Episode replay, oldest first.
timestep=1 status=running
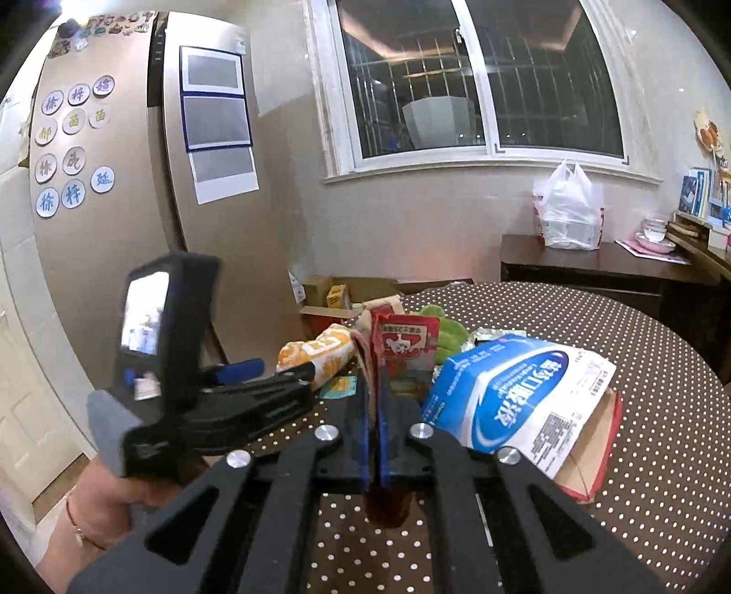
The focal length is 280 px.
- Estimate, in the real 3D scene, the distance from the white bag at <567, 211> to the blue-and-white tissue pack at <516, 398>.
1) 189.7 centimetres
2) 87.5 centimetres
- 2
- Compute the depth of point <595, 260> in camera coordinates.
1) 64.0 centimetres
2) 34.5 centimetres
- 1
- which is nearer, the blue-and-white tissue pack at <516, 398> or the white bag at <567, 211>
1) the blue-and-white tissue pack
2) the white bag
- 1
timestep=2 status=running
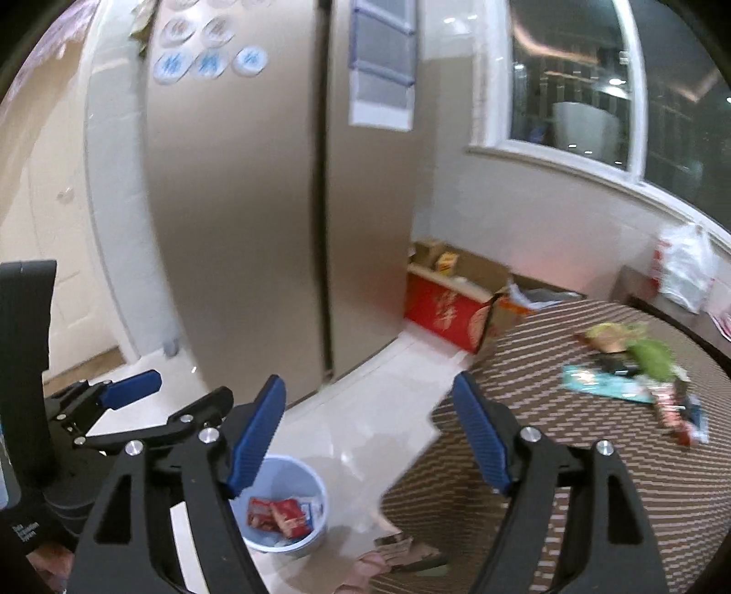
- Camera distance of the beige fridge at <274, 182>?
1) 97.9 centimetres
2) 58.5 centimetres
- 2
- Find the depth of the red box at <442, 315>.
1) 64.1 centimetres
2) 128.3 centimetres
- 2
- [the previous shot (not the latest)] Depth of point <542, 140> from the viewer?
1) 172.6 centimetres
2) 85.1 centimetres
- 2
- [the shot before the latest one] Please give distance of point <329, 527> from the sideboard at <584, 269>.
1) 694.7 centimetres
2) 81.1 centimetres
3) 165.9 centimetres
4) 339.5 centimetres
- 2
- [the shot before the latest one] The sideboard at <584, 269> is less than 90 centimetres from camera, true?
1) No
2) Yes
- 2
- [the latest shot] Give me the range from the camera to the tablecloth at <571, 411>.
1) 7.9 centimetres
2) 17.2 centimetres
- 2
